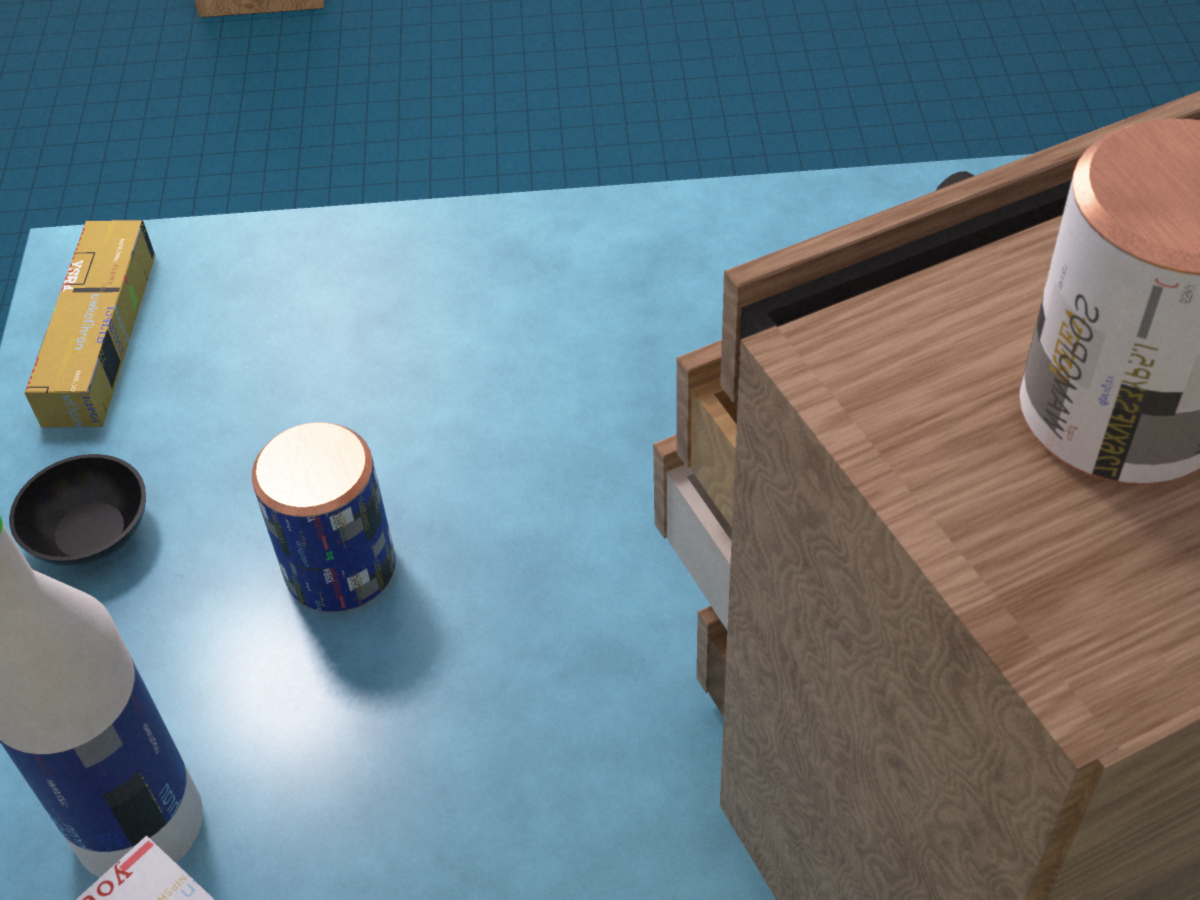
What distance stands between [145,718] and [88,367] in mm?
371

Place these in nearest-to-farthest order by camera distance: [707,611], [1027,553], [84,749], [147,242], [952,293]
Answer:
[1027,553]
[952,293]
[84,749]
[707,611]
[147,242]

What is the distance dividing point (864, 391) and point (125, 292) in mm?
741

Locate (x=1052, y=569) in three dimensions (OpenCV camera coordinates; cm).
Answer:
(15.5, 4.1, 52.8)

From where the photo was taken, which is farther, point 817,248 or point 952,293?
point 817,248

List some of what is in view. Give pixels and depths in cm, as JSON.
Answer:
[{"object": "box", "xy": [91, 325], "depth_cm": 112.5}, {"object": "can", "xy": [325, 516], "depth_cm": 92.1}]

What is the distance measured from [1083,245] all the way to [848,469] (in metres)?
0.118

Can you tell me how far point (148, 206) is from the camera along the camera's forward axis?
7.210 ft

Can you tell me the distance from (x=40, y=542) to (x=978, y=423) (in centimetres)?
69.6

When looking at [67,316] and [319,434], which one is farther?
[67,316]

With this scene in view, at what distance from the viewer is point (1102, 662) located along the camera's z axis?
0.503 m

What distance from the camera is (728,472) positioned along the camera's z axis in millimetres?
752

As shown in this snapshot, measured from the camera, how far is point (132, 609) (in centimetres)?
100.8

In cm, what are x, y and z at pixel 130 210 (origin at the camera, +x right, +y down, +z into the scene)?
(-66.9, -34.1, 219.3)

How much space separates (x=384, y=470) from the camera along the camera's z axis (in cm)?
107.6

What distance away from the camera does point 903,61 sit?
2348 millimetres

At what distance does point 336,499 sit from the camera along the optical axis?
3.018 feet

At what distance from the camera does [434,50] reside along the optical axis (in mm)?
2413
